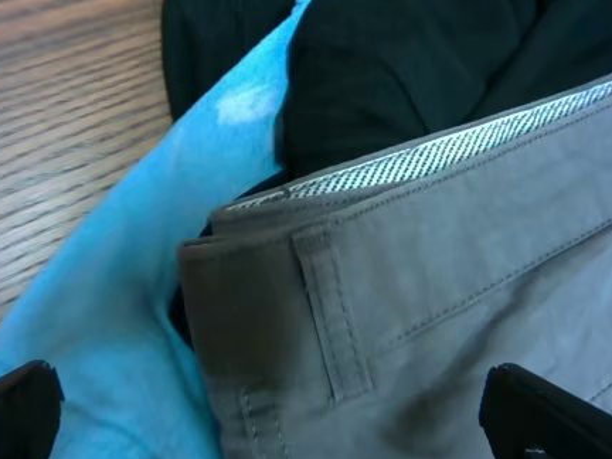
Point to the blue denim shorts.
blue denim shorts not visible
Is the light-blue garment at (128, 235) in excess of 300 mm from the lens?
no
What's the depth of the spot at pixel (302, 92) in this frame, in millimetres?
144
The spot at pixel (138, 367) or the black garment at (390, 37): which one is nearer the camera?
spot at pixel (138, 367)
What is the true 3D distance from the spot at pixel (275, 344) to the spot at pixel (145, 44), in millimetres?
102
